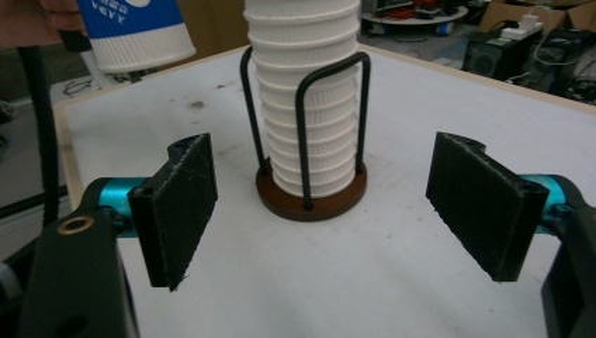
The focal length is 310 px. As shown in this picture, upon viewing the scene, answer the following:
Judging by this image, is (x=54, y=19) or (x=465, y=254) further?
(x=54, y=19)

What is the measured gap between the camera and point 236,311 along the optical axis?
204 millimetres

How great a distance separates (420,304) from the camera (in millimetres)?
197

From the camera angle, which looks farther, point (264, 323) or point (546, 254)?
point (546, 254)

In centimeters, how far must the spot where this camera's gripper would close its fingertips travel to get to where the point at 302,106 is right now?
9.5

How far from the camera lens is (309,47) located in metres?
0.19

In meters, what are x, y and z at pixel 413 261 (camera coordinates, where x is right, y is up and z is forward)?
(0.085, -0.068, 0.222)

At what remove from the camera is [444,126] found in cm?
35.8

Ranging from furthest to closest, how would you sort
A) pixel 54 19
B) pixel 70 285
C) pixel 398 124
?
pixel 398 124 > pixel 54 19 > pixel 70 285

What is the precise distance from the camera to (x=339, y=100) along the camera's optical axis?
21.6 centimetres

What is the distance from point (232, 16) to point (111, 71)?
76.57 inches

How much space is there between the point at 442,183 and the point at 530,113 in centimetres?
35.6

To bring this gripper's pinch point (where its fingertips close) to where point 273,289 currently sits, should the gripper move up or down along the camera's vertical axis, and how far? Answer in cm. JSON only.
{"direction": "down", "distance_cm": 7.8}

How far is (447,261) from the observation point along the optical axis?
219 millimetres

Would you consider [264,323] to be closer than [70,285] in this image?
No

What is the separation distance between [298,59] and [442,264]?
173 millimetres

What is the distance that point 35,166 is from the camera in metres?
1.48

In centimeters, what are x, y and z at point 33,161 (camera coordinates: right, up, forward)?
(-132.5, 3.6, 151.6)

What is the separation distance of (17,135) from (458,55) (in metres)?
2.91

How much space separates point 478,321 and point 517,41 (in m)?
1.61

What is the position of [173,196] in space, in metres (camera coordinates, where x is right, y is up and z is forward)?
(-0.031, -0.007, 0.077)

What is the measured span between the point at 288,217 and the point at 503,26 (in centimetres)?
175.7

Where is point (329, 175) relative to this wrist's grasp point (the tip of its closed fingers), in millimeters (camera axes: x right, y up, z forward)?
(17, 1, 140)

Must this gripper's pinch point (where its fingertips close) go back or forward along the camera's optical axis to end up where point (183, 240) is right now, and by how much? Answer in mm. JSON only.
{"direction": "back", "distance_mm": 30}

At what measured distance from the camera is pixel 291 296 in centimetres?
20.9

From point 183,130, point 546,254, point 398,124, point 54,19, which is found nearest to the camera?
point 546,254

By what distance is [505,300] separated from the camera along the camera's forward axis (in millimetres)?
194
